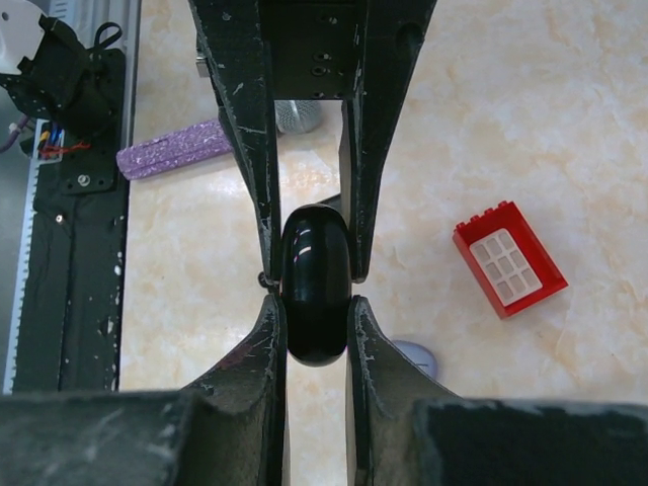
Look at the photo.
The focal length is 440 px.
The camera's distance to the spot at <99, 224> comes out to 52.2 centimeters.
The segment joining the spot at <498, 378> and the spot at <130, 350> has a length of 38.6 centimeters.
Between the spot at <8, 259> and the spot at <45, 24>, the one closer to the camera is the spot at <45, 24>.
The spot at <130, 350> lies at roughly 47.9 centimeters from the camera.
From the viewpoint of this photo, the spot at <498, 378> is 41.9 centimeters away.
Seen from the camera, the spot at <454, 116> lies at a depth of 49.4 centimeters.
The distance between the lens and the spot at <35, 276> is 51.0 centimeters.
